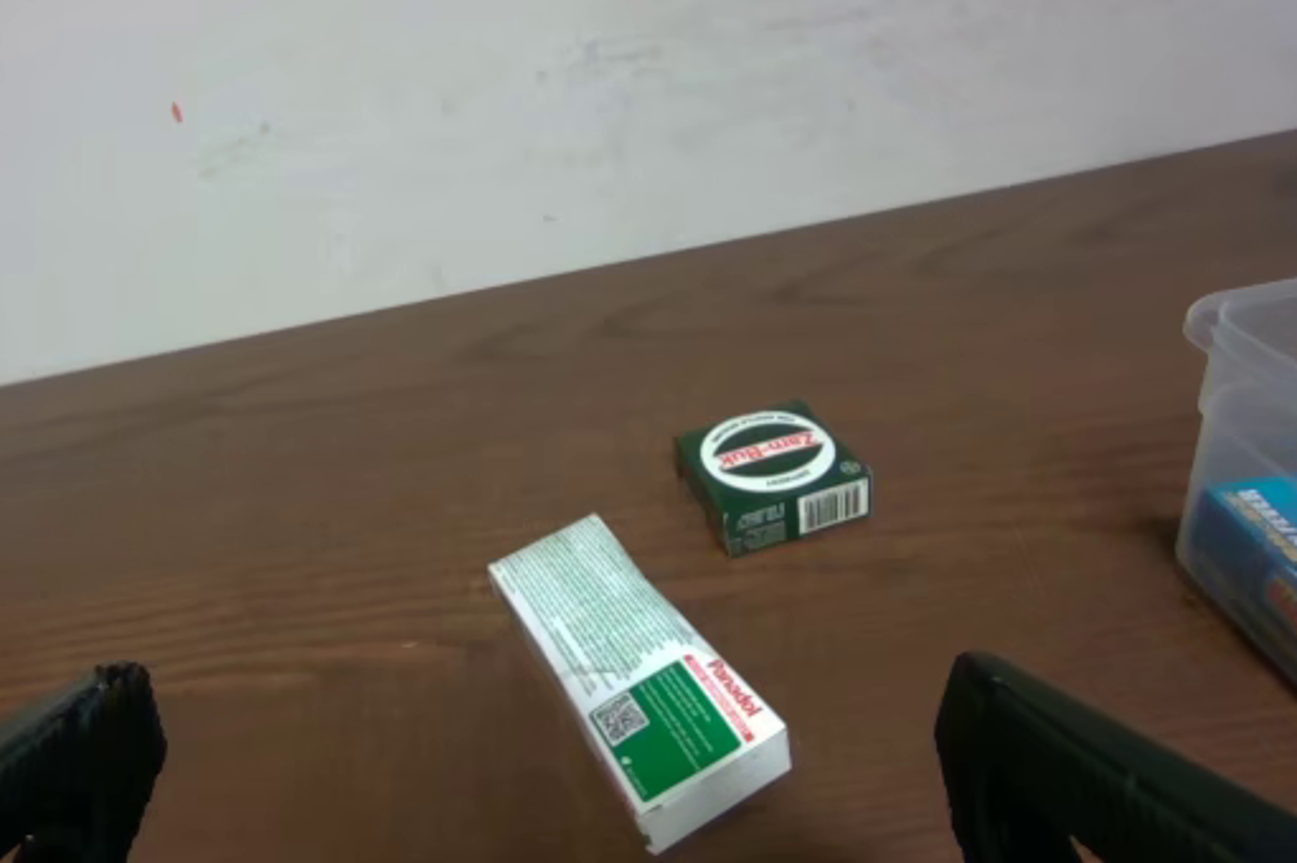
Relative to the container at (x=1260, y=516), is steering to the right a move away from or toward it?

toward

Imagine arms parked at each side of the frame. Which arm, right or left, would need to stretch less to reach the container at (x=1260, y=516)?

right

